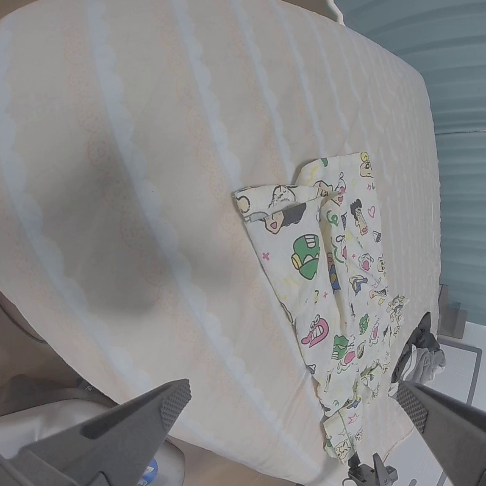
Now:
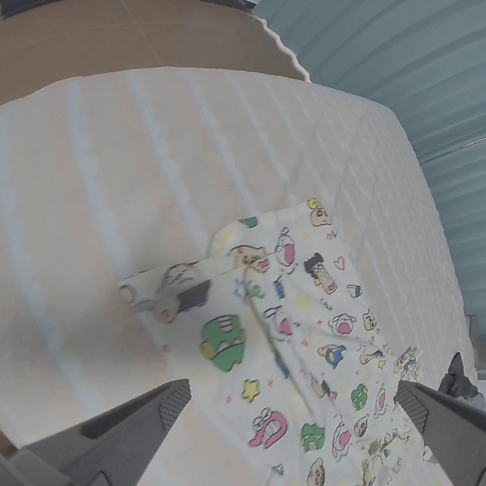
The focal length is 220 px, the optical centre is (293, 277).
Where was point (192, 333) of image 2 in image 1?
[287, 245]
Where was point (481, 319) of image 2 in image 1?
[451, 290]
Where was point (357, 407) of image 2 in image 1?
[361, 332]
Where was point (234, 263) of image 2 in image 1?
[317, 194]
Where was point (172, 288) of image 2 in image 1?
[277, 205]
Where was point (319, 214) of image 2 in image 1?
[367, 166]
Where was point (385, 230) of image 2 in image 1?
[401, 190]
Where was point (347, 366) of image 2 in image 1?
[362, 296]
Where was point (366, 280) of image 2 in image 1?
[384, 230]
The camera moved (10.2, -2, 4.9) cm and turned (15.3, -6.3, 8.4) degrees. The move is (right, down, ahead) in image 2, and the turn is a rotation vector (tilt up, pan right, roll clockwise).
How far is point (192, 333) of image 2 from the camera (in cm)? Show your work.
Same point in image 1: (287, 245)
Lens distortion: too large to triangulate
Estimated depth ≈ 17.1 cm
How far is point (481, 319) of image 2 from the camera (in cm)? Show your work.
Same point in image 1: (451, 290)
Lens distortion: too large to triangulate
Estimated depth ≈ 147.6 cm
